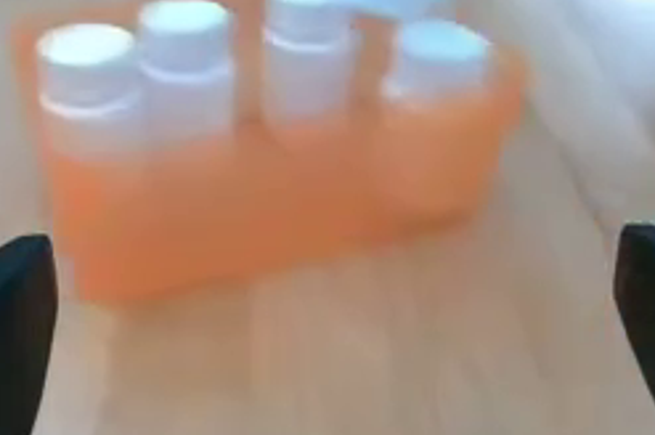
Input: Which way should the wrist shift in the image, right or left, to go from hovering above the bottle at (x=306, y=33) to hovering above the cap at (x=88, y=70)?
Output: left
Input: Would denying that the bottle at (x=306, y=33) is to the left of the cap at (x=88, y=70) be a mistake?
Output: no
